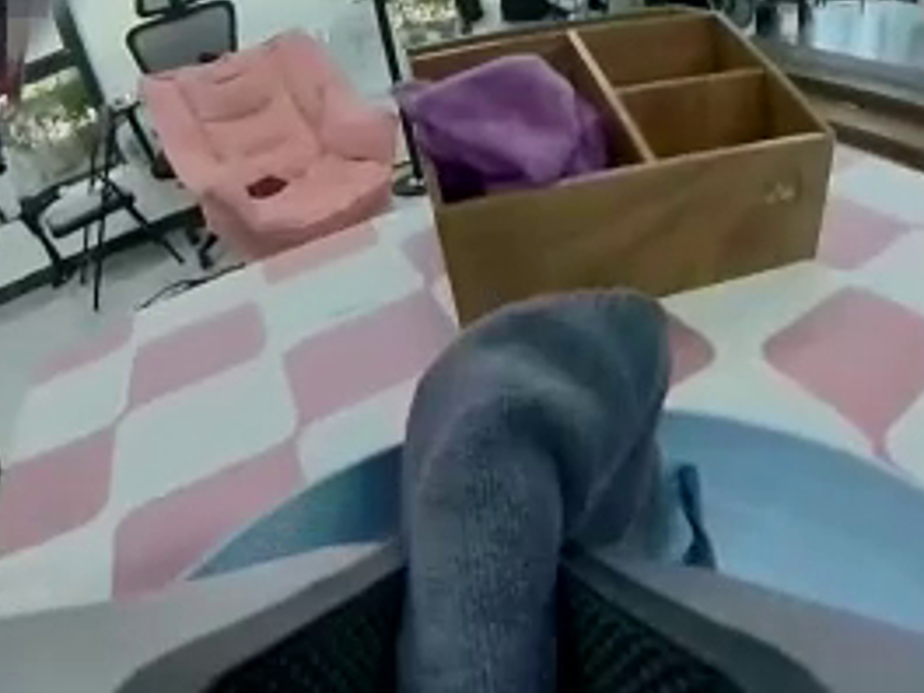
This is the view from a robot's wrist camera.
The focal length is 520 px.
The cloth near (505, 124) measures 2.1 inches across.
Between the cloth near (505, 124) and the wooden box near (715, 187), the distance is 3.9 inches.
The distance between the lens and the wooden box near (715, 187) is 9.0 inches.
